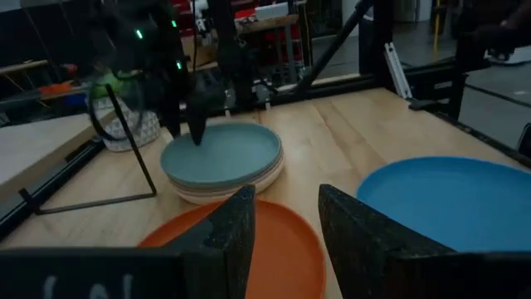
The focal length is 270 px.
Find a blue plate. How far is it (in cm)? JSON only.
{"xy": [236, 152], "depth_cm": 45.5}
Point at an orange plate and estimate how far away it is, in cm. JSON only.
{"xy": [286, 275], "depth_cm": 24.5}
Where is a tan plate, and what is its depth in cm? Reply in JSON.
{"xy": [202, 198], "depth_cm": 35.8}
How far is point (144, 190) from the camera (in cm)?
43.7
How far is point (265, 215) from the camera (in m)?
0.315
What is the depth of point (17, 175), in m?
0.208
